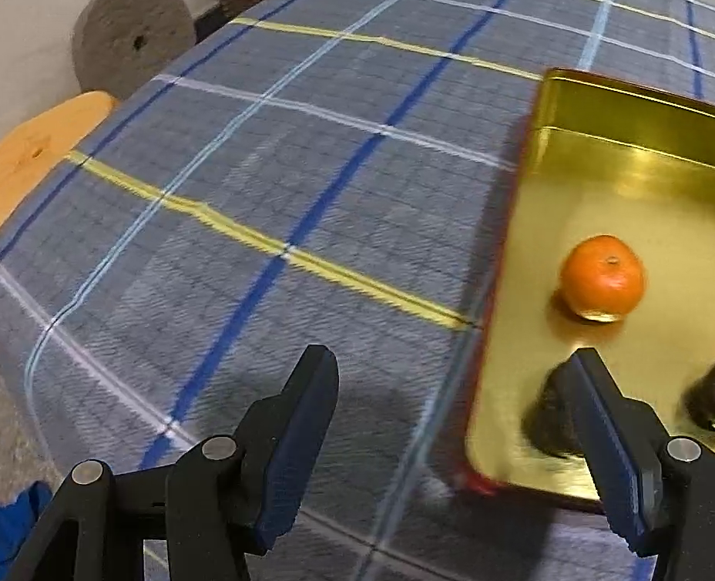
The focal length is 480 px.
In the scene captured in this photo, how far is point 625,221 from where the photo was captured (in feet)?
0.756

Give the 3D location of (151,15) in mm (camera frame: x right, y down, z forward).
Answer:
(-722, -848, 1257)

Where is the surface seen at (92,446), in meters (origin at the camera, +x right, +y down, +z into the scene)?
(-0.133, 0.078, 0.198)

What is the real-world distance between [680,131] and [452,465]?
9.50 inches

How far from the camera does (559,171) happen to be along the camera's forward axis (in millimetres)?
255

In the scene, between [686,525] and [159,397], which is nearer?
[686,525]

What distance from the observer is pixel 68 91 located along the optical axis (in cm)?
122.5

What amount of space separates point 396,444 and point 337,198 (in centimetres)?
14.1

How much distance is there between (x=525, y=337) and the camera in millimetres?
203

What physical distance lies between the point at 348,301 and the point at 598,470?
0.157 metres

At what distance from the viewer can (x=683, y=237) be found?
0.219m

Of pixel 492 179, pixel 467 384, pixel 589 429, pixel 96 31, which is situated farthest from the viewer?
pixel 96 31

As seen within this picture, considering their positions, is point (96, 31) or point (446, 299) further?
point (96, 31)

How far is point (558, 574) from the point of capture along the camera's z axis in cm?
14.6

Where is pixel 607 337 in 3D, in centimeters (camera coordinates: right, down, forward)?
(11.4, 2.4, 19.7)

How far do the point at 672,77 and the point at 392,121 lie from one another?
0.252 meters

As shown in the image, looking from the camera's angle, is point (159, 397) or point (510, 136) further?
point (510, 136)

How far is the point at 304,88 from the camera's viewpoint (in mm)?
332

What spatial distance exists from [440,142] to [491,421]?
17.6cm

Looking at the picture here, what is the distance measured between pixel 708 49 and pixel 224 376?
0.511 meters

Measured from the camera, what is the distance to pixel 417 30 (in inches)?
14.56

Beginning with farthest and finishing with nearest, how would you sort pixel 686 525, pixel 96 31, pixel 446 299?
pixel 96 31, pixel 446 299, pixel 686 525

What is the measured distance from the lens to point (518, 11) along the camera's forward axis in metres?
0.382
